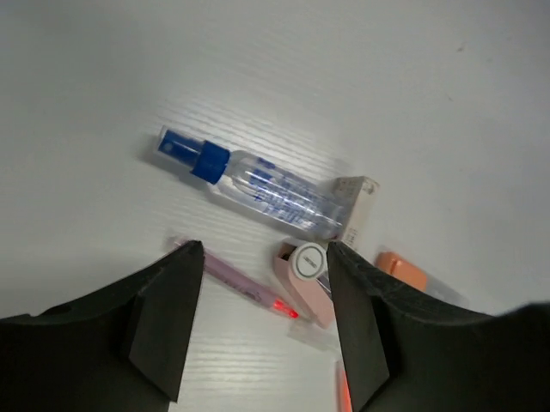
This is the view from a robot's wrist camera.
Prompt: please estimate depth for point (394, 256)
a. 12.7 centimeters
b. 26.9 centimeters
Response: b

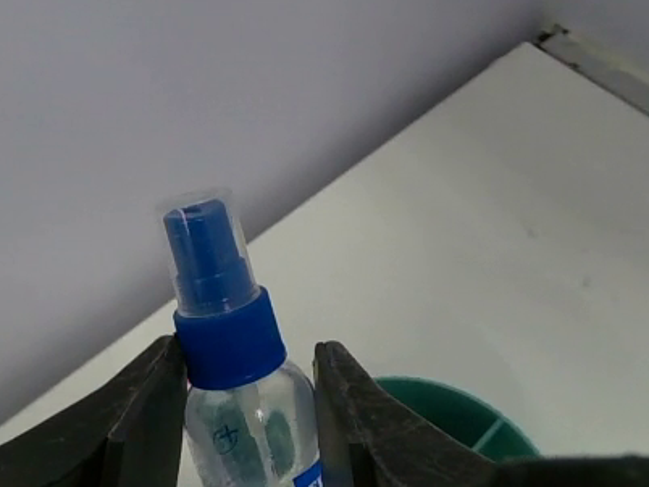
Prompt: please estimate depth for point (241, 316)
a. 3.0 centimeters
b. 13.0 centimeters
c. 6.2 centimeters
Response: b

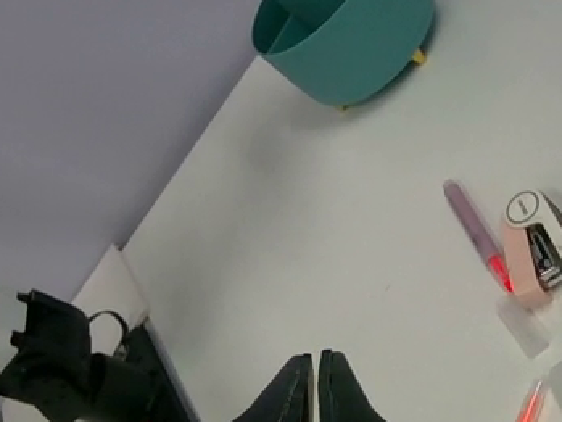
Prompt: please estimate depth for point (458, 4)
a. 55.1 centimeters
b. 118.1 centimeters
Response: a

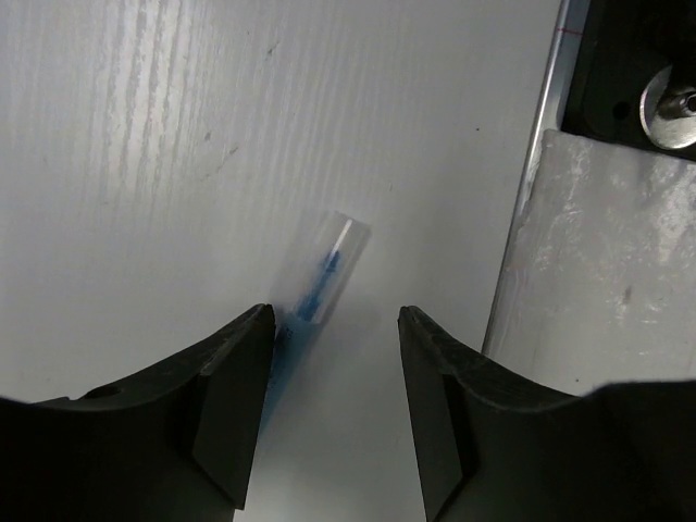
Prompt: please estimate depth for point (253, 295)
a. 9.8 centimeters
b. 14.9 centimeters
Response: b

